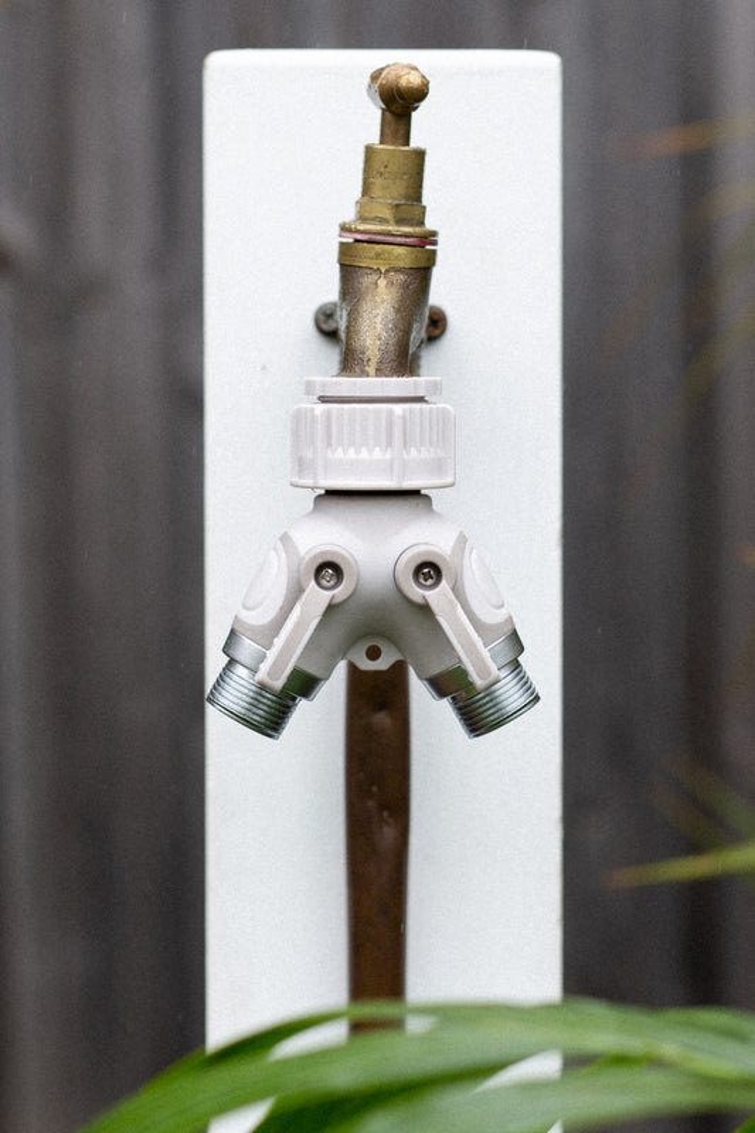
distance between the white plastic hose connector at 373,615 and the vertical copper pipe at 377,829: 9 cm
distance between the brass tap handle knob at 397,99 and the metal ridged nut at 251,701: 18 cm
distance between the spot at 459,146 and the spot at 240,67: 8 cm
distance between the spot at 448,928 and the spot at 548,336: 20 cm
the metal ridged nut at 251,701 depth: 51 cm
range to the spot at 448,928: 59 cm
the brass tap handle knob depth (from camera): 51 cm
